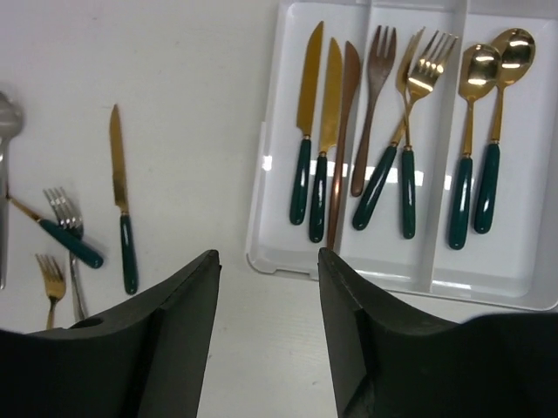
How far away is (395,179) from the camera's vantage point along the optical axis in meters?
0.324

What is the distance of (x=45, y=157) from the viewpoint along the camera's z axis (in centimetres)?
36.2

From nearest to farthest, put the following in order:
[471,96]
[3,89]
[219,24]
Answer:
[471,96], [219,24], [3,89]

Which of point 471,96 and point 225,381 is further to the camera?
point 225,381

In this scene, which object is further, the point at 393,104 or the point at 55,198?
the point at 55,198

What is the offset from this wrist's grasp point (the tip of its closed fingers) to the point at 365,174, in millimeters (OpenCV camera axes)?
(85, -54, 175)

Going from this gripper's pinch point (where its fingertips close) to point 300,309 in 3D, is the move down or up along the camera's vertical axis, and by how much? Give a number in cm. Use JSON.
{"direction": "down", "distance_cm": 7.8}

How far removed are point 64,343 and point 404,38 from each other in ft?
1.188

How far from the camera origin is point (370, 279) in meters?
0.325

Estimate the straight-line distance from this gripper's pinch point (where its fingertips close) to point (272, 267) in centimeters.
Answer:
18.9

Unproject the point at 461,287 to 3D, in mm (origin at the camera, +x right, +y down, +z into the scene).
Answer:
(170, 72, 321)

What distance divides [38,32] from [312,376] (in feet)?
1.498

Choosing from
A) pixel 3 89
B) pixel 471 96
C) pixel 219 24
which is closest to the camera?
pixel 471 96

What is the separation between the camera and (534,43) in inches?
12.02

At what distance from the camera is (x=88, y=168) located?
1.175ft

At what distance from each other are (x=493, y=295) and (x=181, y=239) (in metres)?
0.304

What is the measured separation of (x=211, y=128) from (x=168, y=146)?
1.89 inches

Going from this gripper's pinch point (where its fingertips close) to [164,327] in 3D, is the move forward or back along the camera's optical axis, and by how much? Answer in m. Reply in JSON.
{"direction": "back", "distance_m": 0.070}

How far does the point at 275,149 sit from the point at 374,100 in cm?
10.4

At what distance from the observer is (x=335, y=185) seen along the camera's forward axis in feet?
1.062

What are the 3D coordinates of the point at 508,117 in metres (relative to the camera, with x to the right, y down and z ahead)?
(0.211, -0.087, 0.315)

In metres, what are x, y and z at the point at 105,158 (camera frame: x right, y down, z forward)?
(-0.182, -0.056, 0.356)

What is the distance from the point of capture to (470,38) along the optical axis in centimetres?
31.7

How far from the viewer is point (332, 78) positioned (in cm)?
32.7

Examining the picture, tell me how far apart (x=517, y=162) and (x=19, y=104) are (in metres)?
0.505

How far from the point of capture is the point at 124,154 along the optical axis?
354 millimetres
